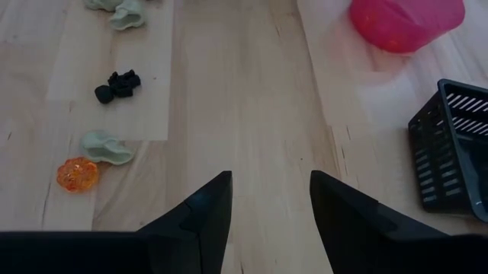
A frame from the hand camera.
Q: How far does the black slotted basket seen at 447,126 sit to either side of the jaws? Answer in cm. Round it. Spell it out.
A: fourteen centimetres right
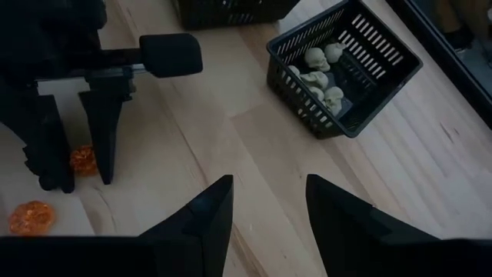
Q: How far does the black basket seen at 378,65 sit to either side of the jaws? Answer in cm. Round it. Spell it out.
A: fifteen centimetres right
